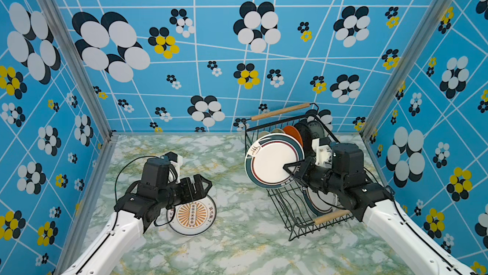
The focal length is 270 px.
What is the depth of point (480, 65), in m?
0.722
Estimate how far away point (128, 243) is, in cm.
52.6
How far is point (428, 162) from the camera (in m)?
0.900
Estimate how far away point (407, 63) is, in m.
0.958
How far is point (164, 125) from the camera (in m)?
1.246
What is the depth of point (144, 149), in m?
1.177
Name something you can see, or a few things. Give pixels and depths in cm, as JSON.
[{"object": "black plate", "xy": [303, 128], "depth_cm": 103.9}]
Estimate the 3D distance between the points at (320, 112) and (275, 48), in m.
0.378
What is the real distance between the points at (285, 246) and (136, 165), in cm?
65.6
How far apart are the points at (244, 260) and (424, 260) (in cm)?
52.9
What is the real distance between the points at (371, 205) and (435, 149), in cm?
51.7
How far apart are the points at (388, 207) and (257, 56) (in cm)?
68.1
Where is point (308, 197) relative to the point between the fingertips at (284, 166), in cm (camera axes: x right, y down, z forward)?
13.5, 12.0, 19.1
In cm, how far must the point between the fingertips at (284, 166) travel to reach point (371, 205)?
28.7
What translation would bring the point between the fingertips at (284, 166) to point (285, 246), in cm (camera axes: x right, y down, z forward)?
2.6, 26.9, 10.4
